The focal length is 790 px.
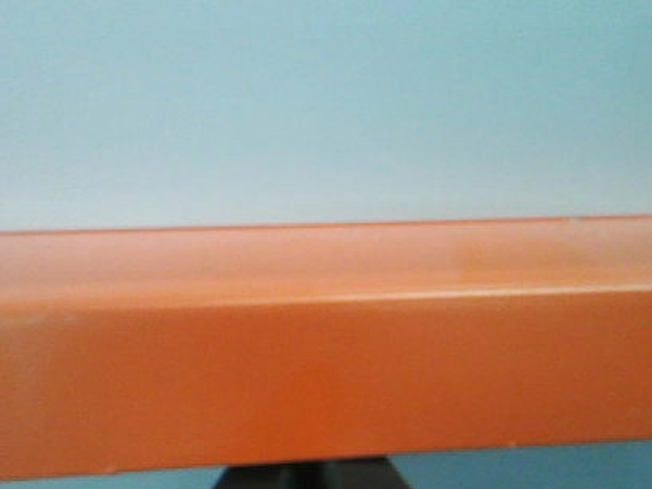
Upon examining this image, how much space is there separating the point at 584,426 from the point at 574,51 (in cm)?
5.0

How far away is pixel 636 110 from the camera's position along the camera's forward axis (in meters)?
0.11

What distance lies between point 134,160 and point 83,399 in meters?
0.04

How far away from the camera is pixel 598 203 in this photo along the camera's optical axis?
0.391ft

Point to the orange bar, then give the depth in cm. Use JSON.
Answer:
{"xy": [319, 360], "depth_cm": 8.9}

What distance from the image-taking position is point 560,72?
109 mm

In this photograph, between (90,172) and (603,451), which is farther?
(603,451)

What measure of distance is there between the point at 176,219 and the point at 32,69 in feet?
0.09

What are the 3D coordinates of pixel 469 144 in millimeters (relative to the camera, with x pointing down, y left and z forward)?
(-14, -20, 113)

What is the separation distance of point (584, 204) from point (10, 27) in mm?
83

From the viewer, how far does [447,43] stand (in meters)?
0.10

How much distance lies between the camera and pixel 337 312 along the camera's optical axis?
89 mm

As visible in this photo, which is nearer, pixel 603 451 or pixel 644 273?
pixel 644 273

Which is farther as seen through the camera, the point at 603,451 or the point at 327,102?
the point at 603,451

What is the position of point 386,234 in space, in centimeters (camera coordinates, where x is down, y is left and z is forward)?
(-0.1, -0.9, 11.2)

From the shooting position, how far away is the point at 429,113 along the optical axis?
0.359ft

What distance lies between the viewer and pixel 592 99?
4.41 inches

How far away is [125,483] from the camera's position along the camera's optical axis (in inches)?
7.38
